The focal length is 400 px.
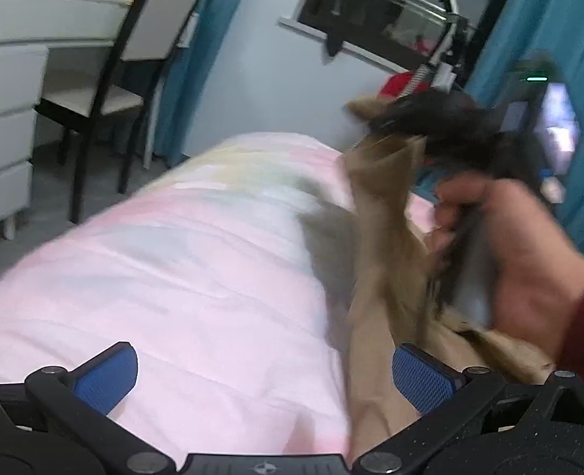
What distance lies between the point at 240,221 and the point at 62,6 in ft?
2.724

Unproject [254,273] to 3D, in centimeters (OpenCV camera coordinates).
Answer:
(-2.9, 2.8, 31.1)

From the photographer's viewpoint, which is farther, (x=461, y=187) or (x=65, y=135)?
(x=65, y=135)

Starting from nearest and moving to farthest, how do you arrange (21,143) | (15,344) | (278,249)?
(15,344) < (278,249) < (21,143)

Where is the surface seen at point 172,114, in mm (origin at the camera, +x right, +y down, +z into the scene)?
(-533, -555, 1684)

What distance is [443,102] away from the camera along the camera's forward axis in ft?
0.823

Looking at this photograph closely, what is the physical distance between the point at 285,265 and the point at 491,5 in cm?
166.9

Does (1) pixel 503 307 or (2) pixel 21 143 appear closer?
(1) pixel 503 307

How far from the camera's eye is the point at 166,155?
1767mm

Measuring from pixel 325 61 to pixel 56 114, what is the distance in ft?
3.491

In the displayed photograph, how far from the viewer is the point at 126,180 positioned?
146.3 centimetres

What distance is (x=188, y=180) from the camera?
0.436 m

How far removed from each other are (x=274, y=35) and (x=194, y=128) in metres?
0.566

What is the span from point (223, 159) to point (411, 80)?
0.868m

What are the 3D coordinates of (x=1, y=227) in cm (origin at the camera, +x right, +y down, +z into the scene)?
(-91.7, -3.8, 102.6)

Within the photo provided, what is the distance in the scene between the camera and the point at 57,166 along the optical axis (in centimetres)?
140.2

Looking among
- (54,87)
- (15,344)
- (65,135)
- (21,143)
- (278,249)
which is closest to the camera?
(15,344)

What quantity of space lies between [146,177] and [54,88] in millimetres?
611

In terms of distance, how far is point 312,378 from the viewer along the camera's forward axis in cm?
24.9

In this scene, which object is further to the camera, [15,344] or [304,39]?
[304,39]

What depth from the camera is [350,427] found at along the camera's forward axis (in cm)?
22.7

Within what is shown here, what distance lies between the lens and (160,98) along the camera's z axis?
64.14 inches

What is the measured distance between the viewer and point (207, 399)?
0.205 meters
